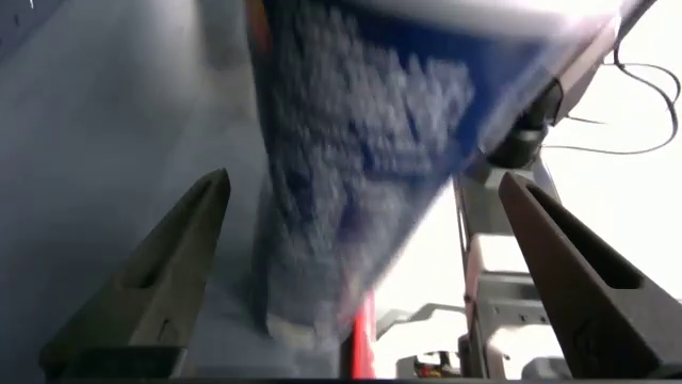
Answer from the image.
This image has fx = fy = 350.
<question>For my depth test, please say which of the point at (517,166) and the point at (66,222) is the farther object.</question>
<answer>Comparing the point at (66,222) and the point at (517,166), the more distant object is the point at (517,166).</answer>
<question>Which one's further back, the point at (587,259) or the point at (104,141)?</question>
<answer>For the point at (587,259) versus the point at (104,141), the deeper object is the point at (104,141).</answer>
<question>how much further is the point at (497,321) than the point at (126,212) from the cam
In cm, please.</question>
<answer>Taking the point at (126,212) as the reference, the point at (497,321) is farther away by 19.6 centimetres.</answer>
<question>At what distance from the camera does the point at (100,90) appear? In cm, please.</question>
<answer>The distance between the lens and the point at (100,90) is 27.3 centimetres.</answer>
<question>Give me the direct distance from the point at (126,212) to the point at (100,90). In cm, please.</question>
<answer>The Euclidean distance from the point at (126,212) to the point at (100,90) measures 12.1 centimetres.</answer>
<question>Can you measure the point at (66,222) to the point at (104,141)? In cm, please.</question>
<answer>The actual distance between the point at (66,222) and the point at (104,141) is close to 6.5 centimetres.</answer>
